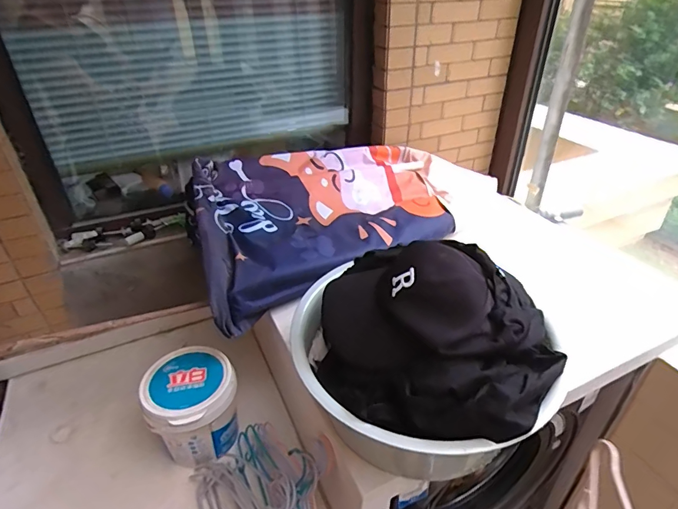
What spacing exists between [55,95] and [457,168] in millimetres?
1113

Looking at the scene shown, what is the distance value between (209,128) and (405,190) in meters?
0.711

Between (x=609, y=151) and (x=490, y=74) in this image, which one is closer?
(x=490, y=74)

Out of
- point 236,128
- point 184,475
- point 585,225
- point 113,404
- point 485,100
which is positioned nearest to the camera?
point 184,475

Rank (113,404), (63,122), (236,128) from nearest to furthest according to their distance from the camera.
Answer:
(113,404) < (63,122) < (236,128)

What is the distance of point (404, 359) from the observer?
532 millimetres

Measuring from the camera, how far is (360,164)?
111.5 cm

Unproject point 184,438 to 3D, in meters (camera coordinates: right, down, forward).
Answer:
(-0.295, 0.350, 0.805)

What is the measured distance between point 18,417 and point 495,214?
133.2 cm

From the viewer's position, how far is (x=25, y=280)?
41.32 inches

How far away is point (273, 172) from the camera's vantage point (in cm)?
104.8

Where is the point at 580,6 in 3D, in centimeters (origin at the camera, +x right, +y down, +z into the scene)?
(61.5, -63.3, 107.9)

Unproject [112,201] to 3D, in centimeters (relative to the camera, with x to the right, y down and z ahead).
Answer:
(-70.9, -16.7, 132.3)

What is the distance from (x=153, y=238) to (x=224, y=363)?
0.436m

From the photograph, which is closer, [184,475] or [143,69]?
[184,475]

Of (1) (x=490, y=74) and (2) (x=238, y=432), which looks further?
(1) (x=490, y=74)

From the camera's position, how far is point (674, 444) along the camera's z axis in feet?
3.146

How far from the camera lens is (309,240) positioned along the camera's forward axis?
0.924m

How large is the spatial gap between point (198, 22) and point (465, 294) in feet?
6.892

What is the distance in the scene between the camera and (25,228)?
1.007 metres

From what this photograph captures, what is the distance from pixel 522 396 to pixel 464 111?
3.214 feet

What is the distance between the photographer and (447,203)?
3.549ft

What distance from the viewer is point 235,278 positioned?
82.3 cm
